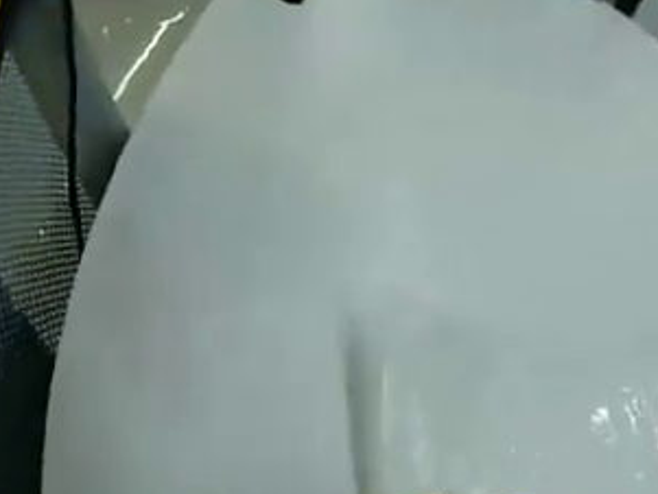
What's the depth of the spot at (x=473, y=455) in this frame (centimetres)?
14.9 centimetres
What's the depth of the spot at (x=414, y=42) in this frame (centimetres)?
40.8 centimetres
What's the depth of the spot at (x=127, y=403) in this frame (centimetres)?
15.2 centimetres
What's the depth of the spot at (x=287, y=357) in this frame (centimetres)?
17.2 centimetres
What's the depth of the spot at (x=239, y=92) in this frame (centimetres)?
29.9 centimetres
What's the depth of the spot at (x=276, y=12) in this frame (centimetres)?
42.1 centimetres
